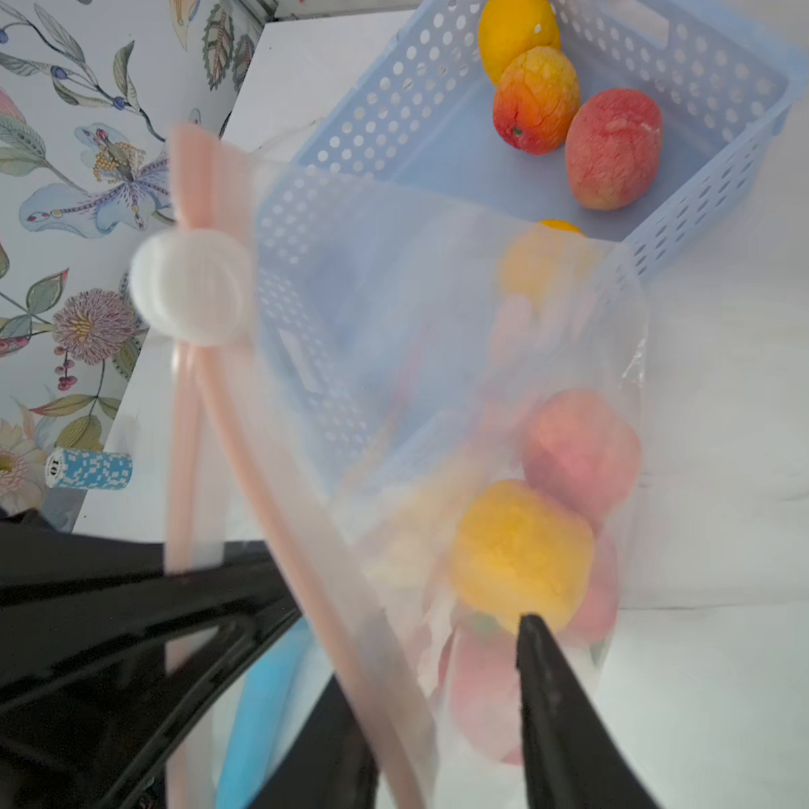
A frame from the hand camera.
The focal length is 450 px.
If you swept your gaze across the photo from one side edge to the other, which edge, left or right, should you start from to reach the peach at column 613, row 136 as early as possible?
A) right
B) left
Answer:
A
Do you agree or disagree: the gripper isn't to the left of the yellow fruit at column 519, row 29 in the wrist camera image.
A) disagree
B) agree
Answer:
A
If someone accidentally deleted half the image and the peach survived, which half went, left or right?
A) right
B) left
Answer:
B
